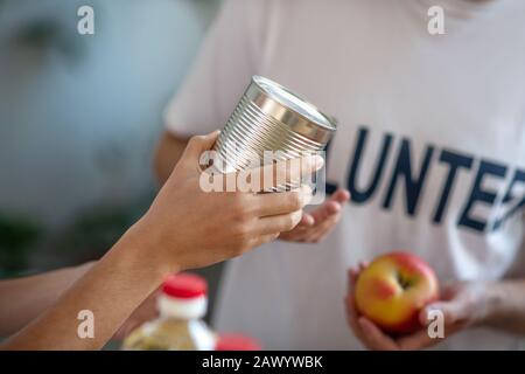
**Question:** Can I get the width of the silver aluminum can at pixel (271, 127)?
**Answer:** 85 millimeters

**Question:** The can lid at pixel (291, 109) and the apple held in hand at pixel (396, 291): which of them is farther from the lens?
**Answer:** The apple held in hand

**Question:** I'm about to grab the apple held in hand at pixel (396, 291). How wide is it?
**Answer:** 77 millimeters

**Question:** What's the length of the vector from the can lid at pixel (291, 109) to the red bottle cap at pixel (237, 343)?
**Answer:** 311 millimeters

